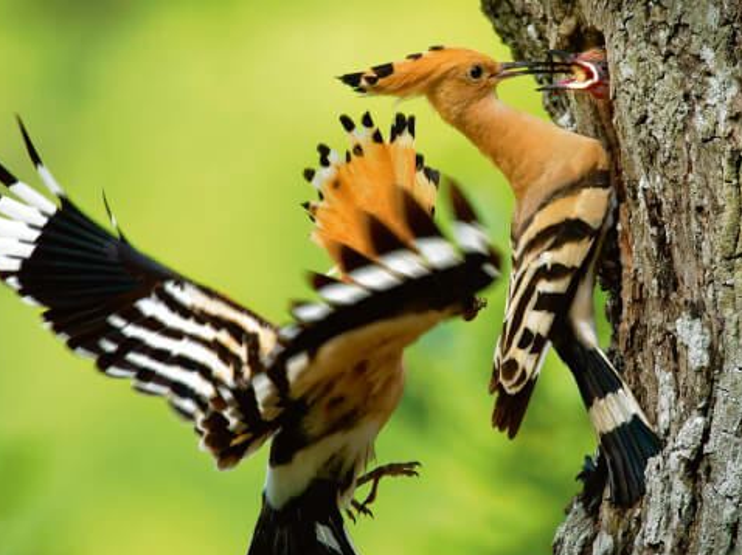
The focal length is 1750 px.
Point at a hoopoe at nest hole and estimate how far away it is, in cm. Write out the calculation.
Pixel: (539, 239)
Opposite edges: (477, 53), (626, 503)
Size in the image = sqrt((626 - 477)**2 + (503 - 53)**2) = 474 px
Physical size ~ 24.5 cm
Distance = focal length * physical size / size in the image = 1750 * 24.5 / 474 = 90.5 cm
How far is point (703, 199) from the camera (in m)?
0.83
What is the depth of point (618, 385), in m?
0.88
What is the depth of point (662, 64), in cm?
84.6
